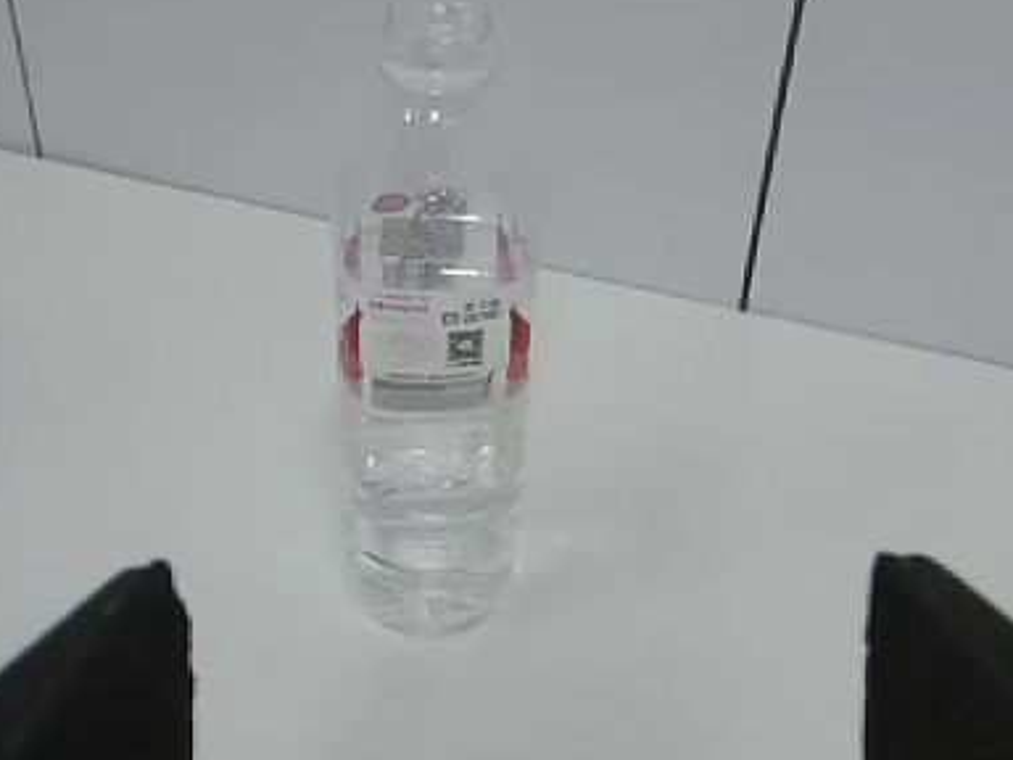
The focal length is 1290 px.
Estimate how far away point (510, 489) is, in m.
0.434
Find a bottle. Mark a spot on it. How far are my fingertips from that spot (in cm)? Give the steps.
Where the fingertips would meet: at (523, 647), depth ~ 12.1 cm
Bottle: at (436, 386), depth ~ 38.7 cm
Ahead = object depth - fingertip depth = 38.7 - 12.1 = 26.6 cm
Right of the fingertips ~ -2.9 cm
Down from the fingertips ~ -2.2 cm
Distance = sqrt(ahead**2 + right**2 + down**2) = sqrt(26.6**2 + (-2.9)**2 + (-2.2)**2) = 26.8 cm
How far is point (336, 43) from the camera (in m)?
0.628
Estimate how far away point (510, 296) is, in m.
0.376
